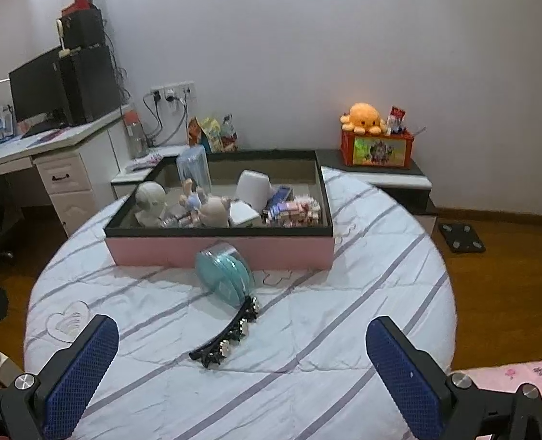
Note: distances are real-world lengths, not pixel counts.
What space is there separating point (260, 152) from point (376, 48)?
1.114 meters

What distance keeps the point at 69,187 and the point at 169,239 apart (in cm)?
111.5

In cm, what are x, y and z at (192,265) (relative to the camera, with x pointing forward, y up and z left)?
(34.4, -5.5, 9.3)

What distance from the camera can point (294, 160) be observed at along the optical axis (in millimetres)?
504

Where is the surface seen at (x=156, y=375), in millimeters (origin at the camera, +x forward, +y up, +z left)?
(223, -137, 99)

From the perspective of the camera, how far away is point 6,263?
55.51 inches

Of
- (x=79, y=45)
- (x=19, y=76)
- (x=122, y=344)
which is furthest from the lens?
(x=19, y=76)

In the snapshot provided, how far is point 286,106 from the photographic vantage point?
54.73 inches

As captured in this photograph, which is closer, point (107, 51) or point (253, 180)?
point (253, 180)

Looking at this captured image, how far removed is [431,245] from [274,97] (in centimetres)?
120.3

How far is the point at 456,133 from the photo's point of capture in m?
1.345

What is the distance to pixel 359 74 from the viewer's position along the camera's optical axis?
1.267 meters

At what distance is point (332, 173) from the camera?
0.537 m

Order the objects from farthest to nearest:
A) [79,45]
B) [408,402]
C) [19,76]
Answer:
1. [19,76]
2. [79,45]
3. [408,402]

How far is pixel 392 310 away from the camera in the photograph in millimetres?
276

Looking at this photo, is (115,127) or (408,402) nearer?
(408,402)

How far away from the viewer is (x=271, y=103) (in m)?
1.388

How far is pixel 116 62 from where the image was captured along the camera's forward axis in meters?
1.278

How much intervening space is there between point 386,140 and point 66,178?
1428 mm

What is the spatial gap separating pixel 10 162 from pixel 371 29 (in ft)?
6.097

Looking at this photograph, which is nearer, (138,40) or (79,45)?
(79,45)

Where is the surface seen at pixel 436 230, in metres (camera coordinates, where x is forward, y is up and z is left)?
(1.521, -0.050, -0.953)

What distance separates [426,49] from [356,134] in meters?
0.626
